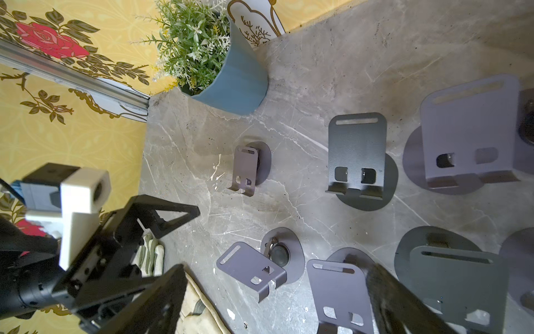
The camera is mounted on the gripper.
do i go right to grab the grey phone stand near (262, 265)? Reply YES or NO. NO.
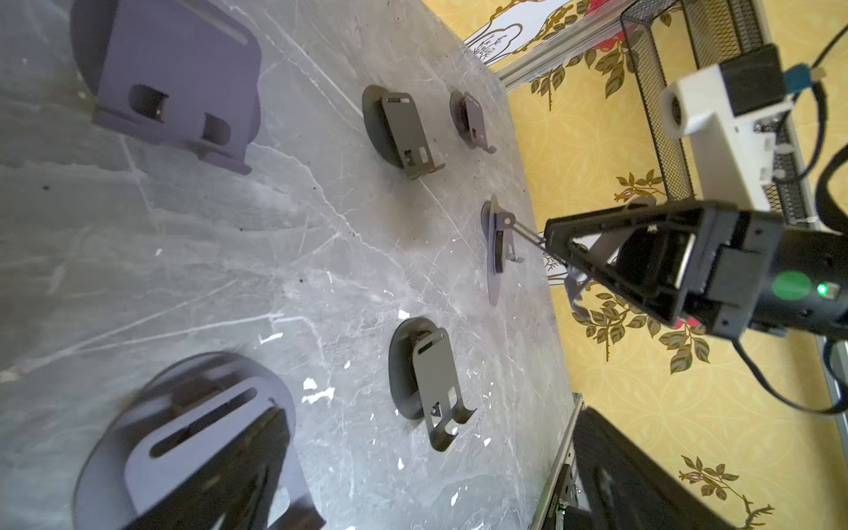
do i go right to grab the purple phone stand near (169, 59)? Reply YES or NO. NO.
